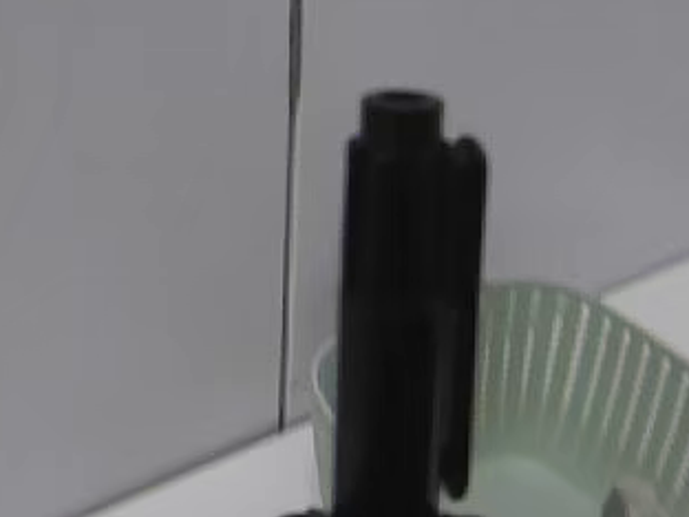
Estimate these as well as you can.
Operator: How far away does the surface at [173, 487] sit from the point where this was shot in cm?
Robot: 49.2
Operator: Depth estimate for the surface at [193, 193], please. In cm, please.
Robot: 42.9
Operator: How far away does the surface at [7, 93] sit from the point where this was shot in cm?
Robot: 36.2
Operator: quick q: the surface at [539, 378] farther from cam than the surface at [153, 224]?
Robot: Yep.
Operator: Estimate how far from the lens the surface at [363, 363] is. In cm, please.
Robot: 10.1
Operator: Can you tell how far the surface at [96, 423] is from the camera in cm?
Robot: 45.7
